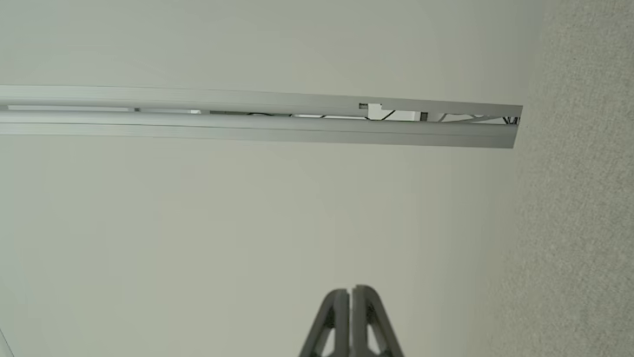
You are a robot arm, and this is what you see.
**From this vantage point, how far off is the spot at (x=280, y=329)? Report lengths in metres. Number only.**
0.858

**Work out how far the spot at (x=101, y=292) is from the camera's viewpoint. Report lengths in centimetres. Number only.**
85.2

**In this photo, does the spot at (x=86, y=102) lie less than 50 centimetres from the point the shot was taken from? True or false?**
false

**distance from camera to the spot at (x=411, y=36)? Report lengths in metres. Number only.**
0.667

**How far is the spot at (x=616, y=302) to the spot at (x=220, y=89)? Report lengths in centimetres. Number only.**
63.3

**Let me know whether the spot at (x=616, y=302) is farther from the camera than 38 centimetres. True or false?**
false

